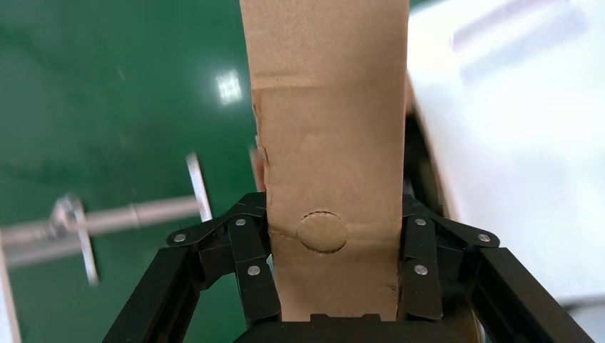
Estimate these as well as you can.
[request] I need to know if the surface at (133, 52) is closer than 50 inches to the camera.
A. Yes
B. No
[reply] A. Yes
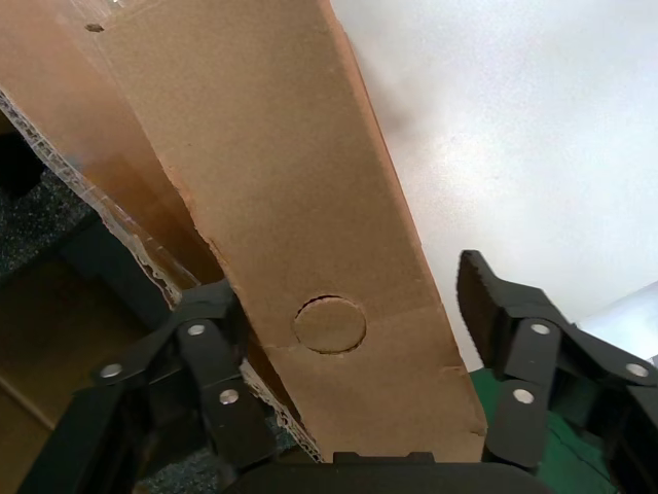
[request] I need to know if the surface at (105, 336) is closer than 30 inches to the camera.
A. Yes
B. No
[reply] A. Yes
